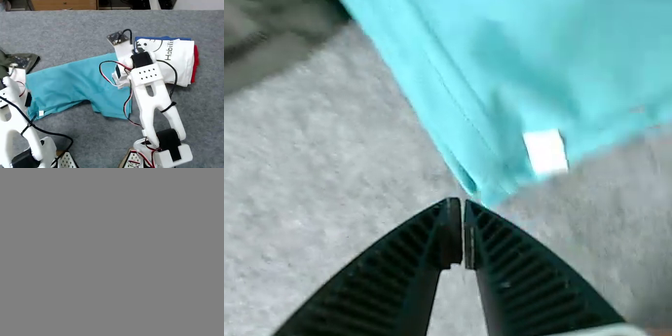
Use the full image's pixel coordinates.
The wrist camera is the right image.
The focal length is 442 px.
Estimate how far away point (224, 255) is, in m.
0.226
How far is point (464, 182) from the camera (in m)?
0.194
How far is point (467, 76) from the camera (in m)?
0.183
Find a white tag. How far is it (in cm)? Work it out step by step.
Location: (546, 152)
Edges: (541, 132), (551, 175)
Apparent size = sqrt((551 - 541)^2 + (175 - 132)^2) = 44 px
Actual size ≈ 1.9 cm
Depth = focal length * actual size / apparent size = 442 * 1.9 / 44 = 19.1 cm
